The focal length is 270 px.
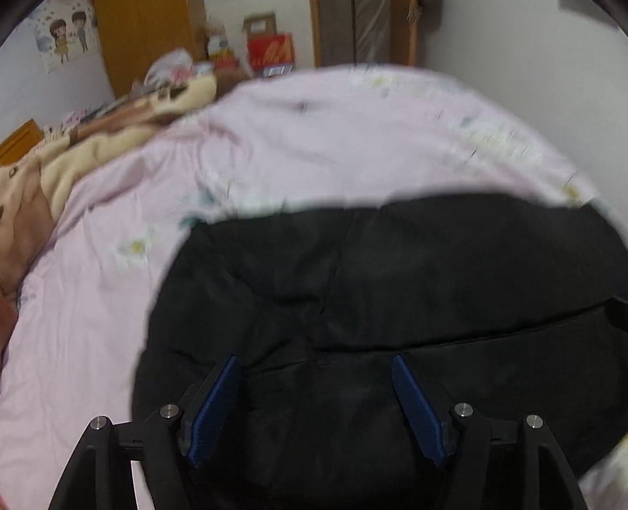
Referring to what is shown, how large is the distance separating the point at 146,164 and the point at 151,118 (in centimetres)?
31.1

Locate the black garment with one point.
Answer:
(406, 295)

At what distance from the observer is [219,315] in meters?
0.14

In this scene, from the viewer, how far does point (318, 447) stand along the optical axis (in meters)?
0.09

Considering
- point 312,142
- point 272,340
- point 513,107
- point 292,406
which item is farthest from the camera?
point 513,107

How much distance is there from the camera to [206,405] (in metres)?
0.07

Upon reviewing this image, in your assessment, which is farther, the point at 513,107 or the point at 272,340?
the point at 513,107

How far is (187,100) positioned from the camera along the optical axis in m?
0.69

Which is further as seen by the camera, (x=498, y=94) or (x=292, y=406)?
(x=498, y=94)

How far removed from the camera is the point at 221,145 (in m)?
0.49

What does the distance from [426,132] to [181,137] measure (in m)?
0.57

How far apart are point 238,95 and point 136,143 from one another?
1.251 ft

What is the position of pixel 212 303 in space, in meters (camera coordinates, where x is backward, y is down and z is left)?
(-0.150, 0.028, 0.061)

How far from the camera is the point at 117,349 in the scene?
9.27 inches

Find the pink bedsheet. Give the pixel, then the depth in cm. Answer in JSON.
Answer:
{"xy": [320, 135], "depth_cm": 46.3}

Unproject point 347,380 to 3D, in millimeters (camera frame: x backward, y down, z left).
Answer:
(-110, 56, -15)

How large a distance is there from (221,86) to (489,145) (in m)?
0.86

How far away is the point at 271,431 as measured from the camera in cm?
9.5

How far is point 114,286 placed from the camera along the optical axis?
0.29 meters
